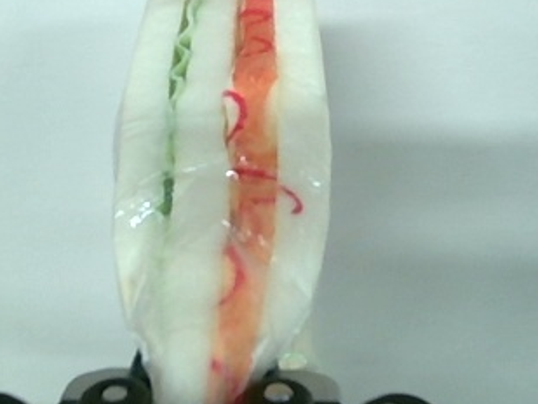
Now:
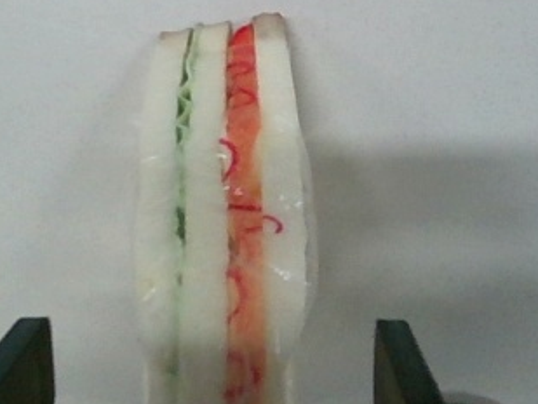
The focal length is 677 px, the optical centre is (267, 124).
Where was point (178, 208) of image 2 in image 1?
moved
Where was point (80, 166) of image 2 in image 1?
hidden
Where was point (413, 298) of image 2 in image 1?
[527, 270]
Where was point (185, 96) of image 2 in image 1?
moved
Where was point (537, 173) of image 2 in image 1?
out of view
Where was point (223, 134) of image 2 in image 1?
moved
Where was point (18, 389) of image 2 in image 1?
on the gripper
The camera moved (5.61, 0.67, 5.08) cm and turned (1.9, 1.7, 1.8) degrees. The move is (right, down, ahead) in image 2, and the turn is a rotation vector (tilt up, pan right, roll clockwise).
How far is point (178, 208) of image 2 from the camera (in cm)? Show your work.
Match in image 1: it moved, so can't triangulate
Estimated depth ≈ 18.2 cm
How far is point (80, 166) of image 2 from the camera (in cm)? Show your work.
Match in image 1: hidden, so can't triangulate
Estimated depth ≈ 25.7 cm
